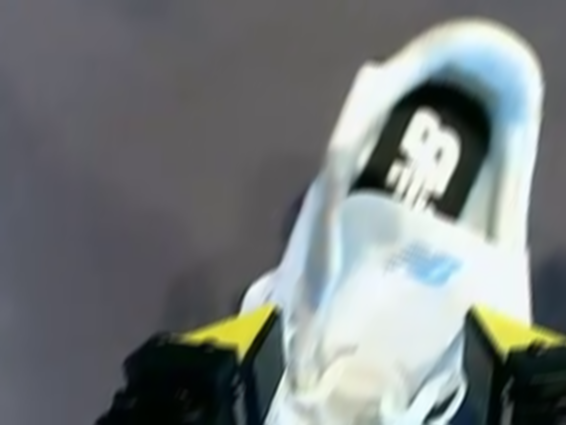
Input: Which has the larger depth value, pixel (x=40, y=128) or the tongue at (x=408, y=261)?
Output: pixel (x=40, y=128)
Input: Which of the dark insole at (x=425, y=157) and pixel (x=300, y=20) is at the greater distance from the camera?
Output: pixel (x=300, y=20)
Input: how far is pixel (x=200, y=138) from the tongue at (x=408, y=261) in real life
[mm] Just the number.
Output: 156
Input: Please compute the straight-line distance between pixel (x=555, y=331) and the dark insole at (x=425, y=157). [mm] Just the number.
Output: 166
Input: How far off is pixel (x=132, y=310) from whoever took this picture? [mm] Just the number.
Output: 254
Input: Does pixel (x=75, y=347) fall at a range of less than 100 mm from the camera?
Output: no
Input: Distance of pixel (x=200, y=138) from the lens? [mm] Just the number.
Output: 249
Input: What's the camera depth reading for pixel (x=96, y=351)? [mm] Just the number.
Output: 257
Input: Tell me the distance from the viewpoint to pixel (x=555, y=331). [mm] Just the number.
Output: 235
